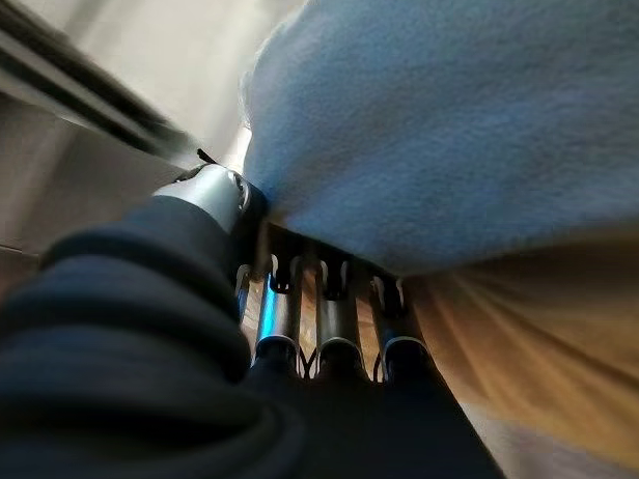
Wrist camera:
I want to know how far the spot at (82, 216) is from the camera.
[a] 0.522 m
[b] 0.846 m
a
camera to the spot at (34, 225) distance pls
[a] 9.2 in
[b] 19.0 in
b
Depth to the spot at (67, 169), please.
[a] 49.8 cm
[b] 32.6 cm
a
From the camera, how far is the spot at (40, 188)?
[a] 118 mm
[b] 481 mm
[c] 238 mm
b
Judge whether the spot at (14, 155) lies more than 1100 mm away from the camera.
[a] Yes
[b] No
b
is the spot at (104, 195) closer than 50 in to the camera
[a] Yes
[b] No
a
